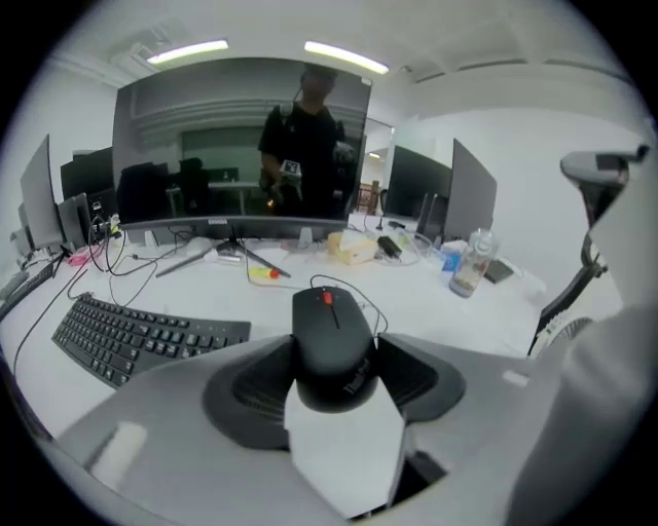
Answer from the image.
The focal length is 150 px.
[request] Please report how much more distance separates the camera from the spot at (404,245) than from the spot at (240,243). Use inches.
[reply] 9.6 inches
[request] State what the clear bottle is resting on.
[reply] The clear bottle is resting on the white desk.
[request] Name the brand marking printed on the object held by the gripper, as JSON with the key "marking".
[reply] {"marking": "ThinkPad"}
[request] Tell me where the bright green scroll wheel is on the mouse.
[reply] The scroll wheel is red, at the front.
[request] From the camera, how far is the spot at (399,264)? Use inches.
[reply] 18.3 inches
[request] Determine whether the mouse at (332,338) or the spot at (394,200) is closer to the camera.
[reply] The mouse at (332,338)
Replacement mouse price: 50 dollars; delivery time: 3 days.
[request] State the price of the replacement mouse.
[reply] The replacement mouse costs 50 dollars.
